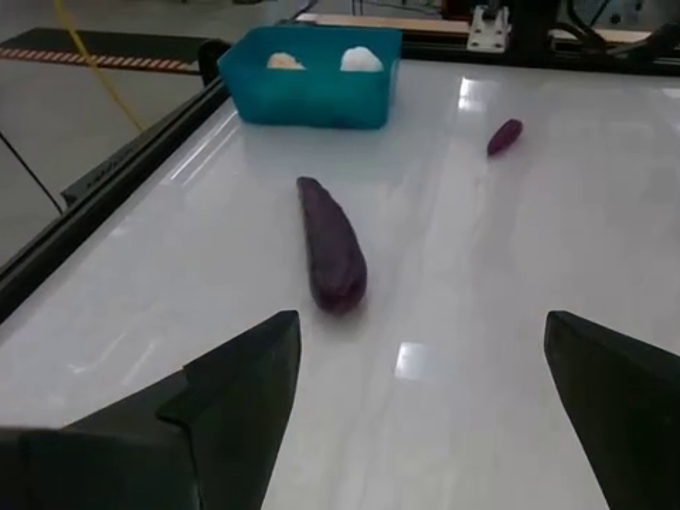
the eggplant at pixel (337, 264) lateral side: left
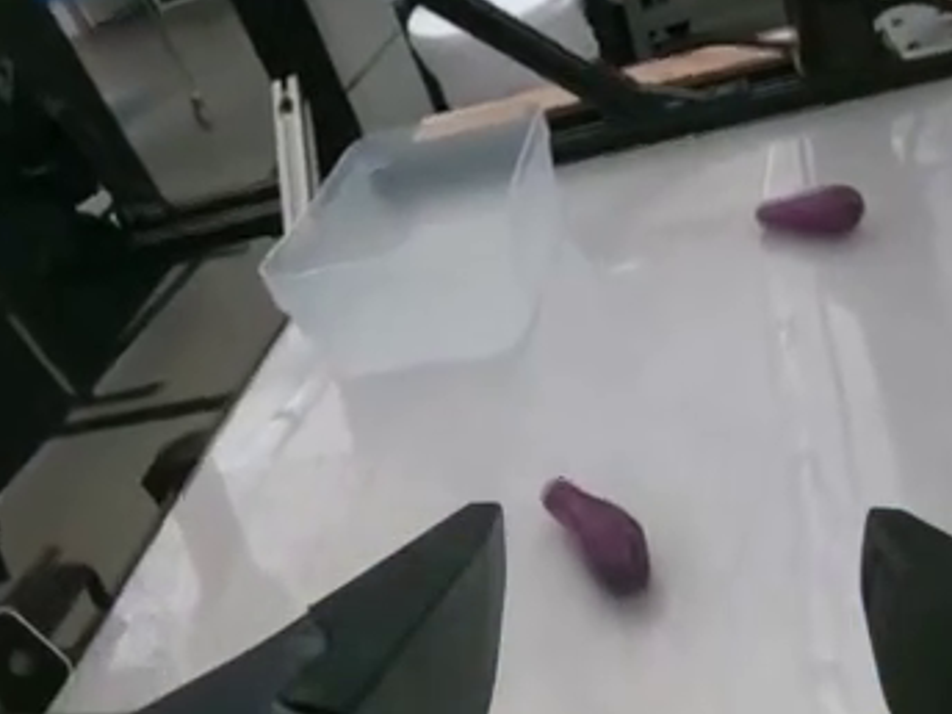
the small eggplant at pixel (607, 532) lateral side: left
